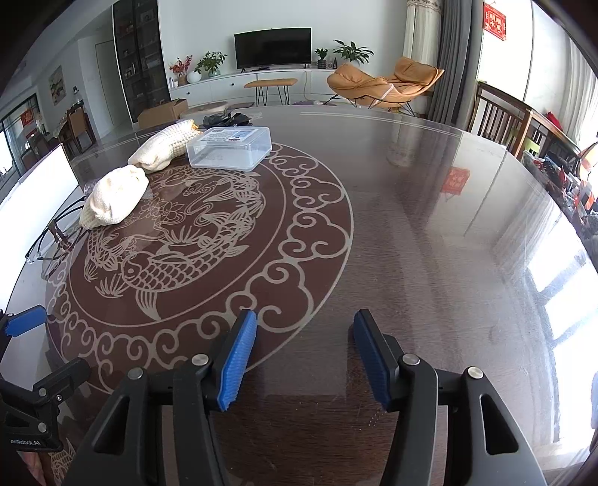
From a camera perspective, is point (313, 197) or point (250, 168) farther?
point (250, 168)

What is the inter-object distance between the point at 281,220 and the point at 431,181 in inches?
7.06

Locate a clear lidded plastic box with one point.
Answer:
(230, 148)

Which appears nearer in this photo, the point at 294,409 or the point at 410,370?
the point at 410,370

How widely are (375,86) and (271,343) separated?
169.0 cm

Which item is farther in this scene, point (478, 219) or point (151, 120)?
point (151, 120)

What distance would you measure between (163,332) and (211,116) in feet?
1.039

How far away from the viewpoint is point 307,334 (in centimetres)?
12.2

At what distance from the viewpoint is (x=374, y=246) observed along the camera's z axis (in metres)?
0.162

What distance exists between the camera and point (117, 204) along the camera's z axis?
0.165 metres

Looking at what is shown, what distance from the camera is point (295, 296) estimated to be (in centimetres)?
13.7

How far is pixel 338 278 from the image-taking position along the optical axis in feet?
0.476

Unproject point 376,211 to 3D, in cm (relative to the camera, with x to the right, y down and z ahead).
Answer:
(6.3, -3.8, 18.6)

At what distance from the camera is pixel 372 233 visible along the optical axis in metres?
0.170

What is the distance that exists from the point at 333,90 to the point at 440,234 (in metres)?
1.795

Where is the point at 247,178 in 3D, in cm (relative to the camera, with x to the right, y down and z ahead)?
(-5.7, -8.0, 22.0)

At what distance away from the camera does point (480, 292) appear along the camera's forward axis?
13.4cm

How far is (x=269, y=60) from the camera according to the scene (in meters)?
1.929
